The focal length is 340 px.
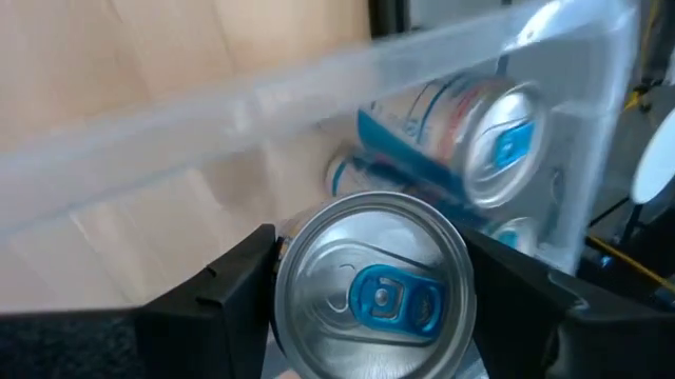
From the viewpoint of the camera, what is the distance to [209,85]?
201mm

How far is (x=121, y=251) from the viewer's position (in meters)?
0.21

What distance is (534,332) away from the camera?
0.07 metres

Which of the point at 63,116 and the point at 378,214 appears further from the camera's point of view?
the point at 63,116

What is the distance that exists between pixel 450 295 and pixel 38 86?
0.20 meters

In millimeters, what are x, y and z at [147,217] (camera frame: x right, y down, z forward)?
(-116, 19, 211)

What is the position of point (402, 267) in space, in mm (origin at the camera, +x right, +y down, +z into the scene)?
(17, 21, 87)

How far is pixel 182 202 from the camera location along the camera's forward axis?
21.8 centimetres

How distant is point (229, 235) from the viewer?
0.24 m

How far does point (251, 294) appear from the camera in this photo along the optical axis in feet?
0.24

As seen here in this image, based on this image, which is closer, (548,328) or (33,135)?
(548,328)

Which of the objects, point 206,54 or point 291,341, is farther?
point 206,54

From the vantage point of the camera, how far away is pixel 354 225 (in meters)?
0.09

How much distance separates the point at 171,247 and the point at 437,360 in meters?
0.19

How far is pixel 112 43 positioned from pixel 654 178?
67.62 inches

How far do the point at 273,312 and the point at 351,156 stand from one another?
150mm

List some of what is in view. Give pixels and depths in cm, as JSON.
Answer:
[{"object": "silver can", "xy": [371, 283], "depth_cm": 8.5}]

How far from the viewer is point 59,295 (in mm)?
203
